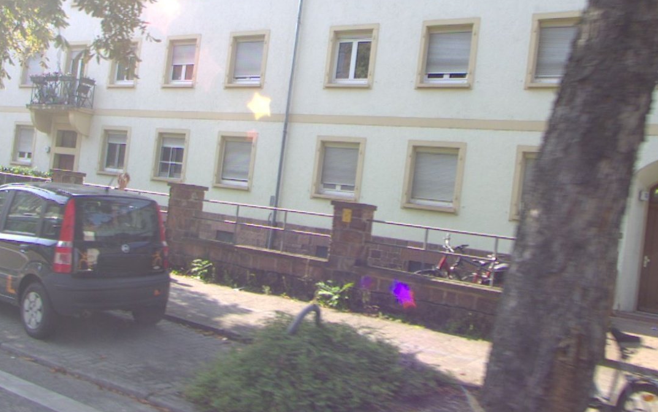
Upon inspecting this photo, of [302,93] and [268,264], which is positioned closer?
[268,264]

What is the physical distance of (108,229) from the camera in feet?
23.3

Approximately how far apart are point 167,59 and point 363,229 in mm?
13076

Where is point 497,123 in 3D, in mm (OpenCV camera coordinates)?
(4017, -1897, 14643)

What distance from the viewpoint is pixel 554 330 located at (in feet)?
13.1

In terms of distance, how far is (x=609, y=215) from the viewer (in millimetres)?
3959

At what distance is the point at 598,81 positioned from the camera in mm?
3990

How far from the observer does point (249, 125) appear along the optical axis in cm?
1823

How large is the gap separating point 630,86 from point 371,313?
588 cm

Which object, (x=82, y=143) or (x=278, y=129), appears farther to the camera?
(x=82, y=143)

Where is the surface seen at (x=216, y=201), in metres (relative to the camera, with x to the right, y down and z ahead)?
(-3.50, -0.12, 18.67)

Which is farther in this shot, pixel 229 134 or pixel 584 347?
pixel 229 134

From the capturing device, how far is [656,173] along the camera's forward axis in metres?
13.3

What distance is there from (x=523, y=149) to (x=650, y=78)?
34.6 ft

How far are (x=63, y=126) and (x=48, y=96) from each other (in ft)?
3.86

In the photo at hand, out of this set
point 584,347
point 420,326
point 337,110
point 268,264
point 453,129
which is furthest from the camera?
point 337,110

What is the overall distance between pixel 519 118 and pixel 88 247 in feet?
36.3

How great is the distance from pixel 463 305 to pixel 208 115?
1260 cm

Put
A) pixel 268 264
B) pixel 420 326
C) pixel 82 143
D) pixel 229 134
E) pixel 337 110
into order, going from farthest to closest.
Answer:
pixel 82 143 → pixel 229 134 → pixel 337 110 → pixel 268 264 → pixel 420 326

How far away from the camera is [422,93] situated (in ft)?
51.3

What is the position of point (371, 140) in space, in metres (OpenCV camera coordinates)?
(1.12, -1.67, 16.21)

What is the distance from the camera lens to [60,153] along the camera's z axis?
884 inches

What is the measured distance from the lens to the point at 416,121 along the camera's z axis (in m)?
15.6
